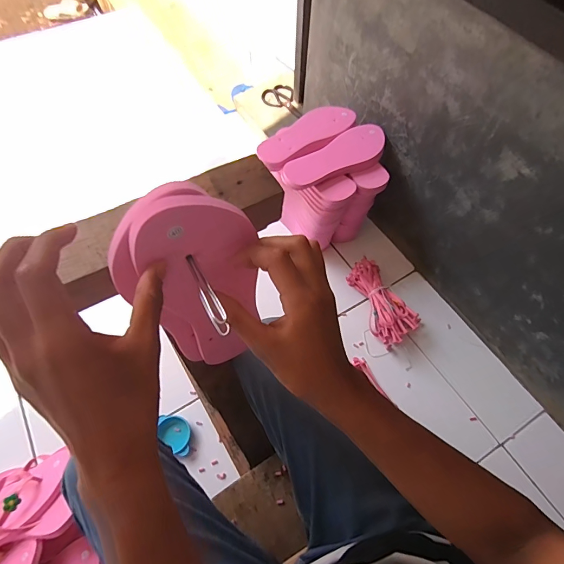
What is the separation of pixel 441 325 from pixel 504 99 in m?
0.475

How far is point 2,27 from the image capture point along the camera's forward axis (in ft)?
6.580

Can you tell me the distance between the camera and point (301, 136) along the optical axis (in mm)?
812

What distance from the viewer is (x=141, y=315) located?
0.242 m

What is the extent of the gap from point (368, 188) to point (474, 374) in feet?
1.493

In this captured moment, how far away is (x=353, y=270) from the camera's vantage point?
89.6 centimetres

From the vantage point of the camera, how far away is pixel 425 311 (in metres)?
0.869

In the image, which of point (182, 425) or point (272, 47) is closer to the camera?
point (182, 425)

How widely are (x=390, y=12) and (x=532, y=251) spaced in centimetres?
49.6

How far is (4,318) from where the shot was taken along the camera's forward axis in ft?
0.664

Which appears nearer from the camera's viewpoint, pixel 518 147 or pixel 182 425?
pixel 518 147

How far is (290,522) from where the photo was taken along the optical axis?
1.939ft

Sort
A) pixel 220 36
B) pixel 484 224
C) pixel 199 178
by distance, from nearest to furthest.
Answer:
pixel 199 178 < pixel 484 224 < pixel 220 36

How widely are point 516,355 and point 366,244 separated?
0.413 m

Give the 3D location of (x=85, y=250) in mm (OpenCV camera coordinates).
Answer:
(-150, -25, 286)

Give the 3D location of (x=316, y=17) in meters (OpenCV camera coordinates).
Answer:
(0.078, -0.603, 0.851)

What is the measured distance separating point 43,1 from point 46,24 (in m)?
0.186

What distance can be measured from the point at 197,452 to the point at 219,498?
0.138 m

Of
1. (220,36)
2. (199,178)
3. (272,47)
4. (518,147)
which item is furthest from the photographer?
(220,36)

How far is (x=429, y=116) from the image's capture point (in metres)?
0.705

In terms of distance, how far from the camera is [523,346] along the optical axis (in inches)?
29.17

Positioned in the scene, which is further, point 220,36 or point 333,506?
point 220,36

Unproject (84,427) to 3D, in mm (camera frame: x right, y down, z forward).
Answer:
(-112, 82, 211)
